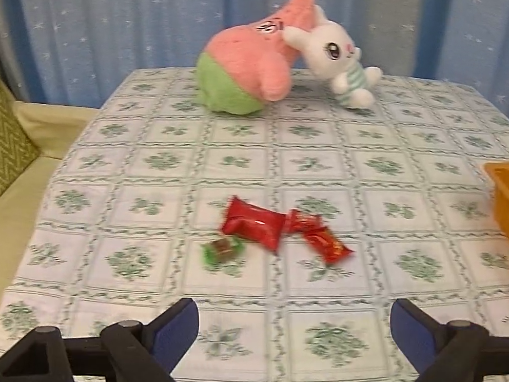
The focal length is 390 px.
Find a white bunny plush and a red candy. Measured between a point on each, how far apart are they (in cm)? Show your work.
White bunny plush: pixel (327, 50), depth ≈ 57.4 cm
Red candy: pixel (255, 223), depth ≈ 39.3 cm
Difference in the image plane ≈ 28.5 cm
Depth difference = 57.4 - 39.3 = 18.1 cm
Total distance = √(difference in the image plane² + depth difference²) = √(28.5² + 18.1²) = 33.8 cm
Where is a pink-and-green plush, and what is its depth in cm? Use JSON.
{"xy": [244, 65], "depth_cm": 53.9}
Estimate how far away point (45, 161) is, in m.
1.048
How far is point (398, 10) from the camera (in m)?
0.730
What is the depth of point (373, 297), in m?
0.361
